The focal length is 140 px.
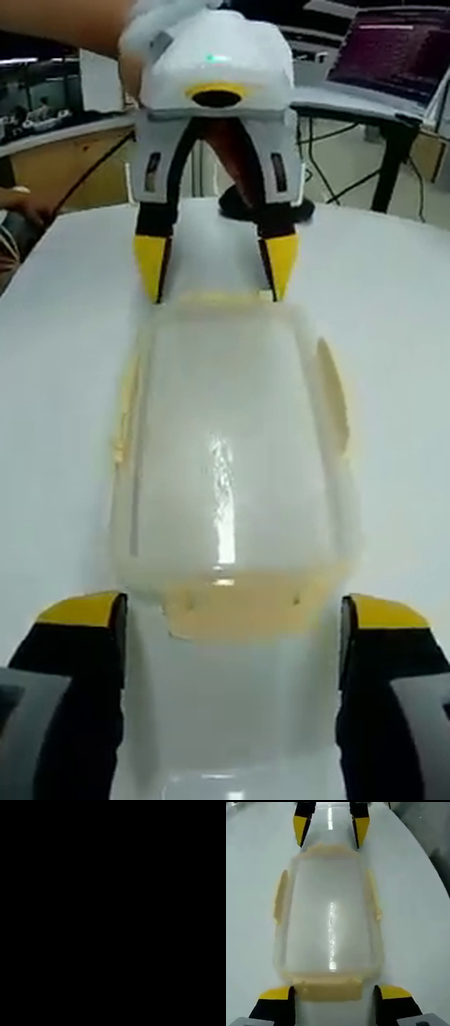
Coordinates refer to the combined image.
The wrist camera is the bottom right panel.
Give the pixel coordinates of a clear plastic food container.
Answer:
(329, 920)

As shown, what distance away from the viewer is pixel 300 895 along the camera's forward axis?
173 millimetres

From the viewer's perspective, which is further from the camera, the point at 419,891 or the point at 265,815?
the point at 265,815

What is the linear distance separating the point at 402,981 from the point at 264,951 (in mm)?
155

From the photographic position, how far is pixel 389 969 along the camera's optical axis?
0.13 metres

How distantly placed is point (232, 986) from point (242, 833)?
36.4 centimetres

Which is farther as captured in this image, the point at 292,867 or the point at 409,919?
the point at 292,867

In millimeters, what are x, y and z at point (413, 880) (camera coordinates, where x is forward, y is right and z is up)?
(194, 117, 53)

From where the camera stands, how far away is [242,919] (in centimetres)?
15.7

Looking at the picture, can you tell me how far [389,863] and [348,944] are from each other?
14.7 cm

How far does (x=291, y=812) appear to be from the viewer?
0.31 m

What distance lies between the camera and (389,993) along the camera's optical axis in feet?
0.28

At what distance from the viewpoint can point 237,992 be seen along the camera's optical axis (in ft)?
0.37

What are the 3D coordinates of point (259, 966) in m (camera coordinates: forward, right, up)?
(0.131, -0.087, -0.057)

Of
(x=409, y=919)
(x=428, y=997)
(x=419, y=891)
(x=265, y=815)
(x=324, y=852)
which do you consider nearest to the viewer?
(x=428, y=997)

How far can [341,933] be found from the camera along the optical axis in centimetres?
15.1

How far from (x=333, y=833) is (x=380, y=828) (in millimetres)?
107

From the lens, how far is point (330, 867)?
0.20m
